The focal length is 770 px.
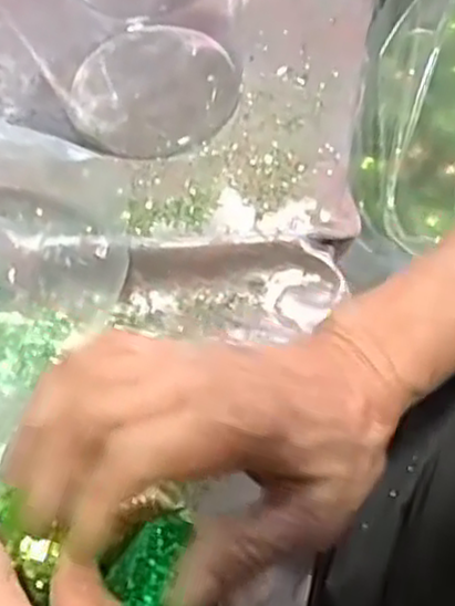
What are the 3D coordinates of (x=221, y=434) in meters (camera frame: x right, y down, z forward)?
(-0.001, 0.040, 0.255)

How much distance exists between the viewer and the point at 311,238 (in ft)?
1.548

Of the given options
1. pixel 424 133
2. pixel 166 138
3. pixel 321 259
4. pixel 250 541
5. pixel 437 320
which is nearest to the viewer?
pixel 250 541

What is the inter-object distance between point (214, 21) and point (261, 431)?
0.395 m

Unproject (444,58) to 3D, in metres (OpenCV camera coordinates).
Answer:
(0.213, -0.240, 0.720)

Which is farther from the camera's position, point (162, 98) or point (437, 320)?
point (162, 98)

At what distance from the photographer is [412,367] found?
0.305m

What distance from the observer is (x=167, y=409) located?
26.0 centimetres

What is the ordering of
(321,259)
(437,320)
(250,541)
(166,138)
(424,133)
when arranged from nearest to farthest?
(250,541) < (437,320) < (321,259) < (166,138) < (424,133)

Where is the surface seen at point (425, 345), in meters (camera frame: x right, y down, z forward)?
(0.078, 0.016, 0.309)

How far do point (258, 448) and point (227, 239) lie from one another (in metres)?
0.223

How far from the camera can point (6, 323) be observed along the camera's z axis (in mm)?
466

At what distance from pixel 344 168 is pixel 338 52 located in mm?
106

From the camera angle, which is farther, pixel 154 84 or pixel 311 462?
pixel 154 84

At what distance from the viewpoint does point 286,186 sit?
503 millimetres

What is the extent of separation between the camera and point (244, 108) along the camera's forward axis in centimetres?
53.0

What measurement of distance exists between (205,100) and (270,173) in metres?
0.079

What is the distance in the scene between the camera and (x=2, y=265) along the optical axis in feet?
1.580

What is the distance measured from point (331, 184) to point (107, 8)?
0.785 feet

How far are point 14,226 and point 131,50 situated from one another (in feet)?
0.546

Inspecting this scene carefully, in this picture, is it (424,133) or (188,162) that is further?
(424,133)

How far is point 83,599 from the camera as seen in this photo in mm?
264

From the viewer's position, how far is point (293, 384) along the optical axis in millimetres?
281
